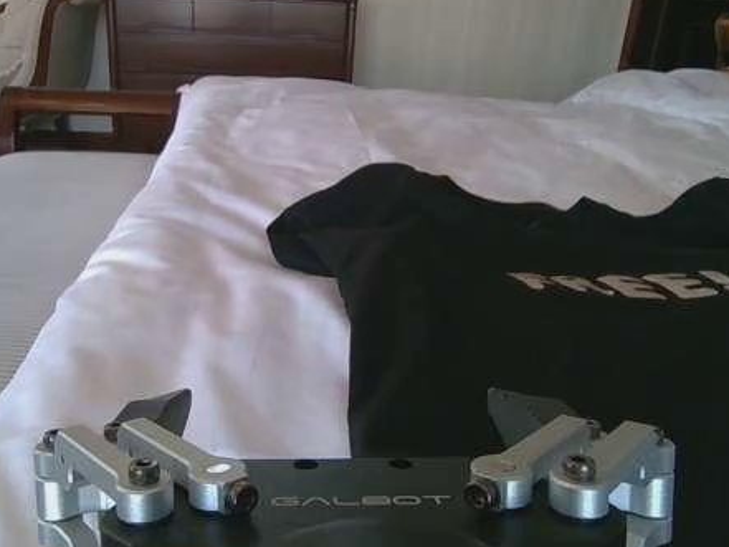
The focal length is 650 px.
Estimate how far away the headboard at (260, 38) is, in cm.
300.3
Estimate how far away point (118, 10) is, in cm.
295.3
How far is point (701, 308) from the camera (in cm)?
48.4
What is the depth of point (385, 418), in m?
0.331
